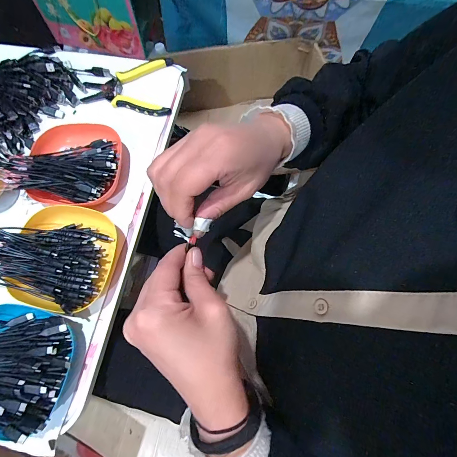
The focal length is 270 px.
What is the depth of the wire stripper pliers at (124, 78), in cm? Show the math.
Edges: (82, 103), (163, 106)
Physical size across the line of sight ≈ 14.0 cm
Size in the image = √((163 - 82)² + (106 - 103)²) = 81 px
Depth = focal length · physical size / size in the image = 270 · 14.0 / 81 = 46.7 cm
